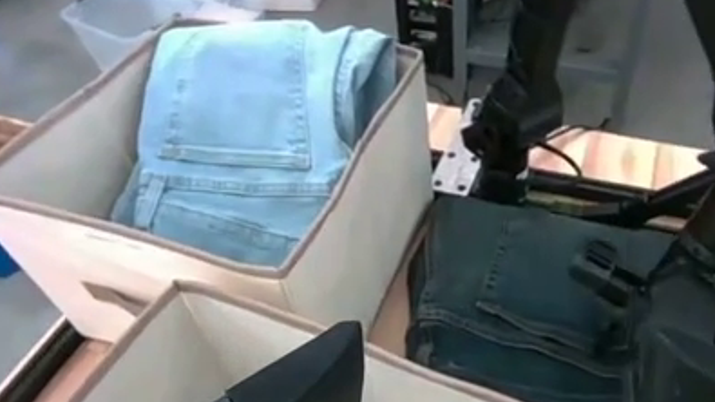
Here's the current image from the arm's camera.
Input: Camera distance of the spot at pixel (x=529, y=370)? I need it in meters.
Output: It's about 0.482m away.
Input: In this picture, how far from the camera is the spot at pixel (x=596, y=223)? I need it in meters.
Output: 0.607m.
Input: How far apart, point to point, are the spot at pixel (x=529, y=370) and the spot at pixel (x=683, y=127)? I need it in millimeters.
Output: approx 1733mm
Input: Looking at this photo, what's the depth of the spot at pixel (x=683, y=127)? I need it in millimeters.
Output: Close to 1872mm.
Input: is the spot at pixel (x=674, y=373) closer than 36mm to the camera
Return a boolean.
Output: false
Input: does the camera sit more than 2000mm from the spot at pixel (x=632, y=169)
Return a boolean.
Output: false
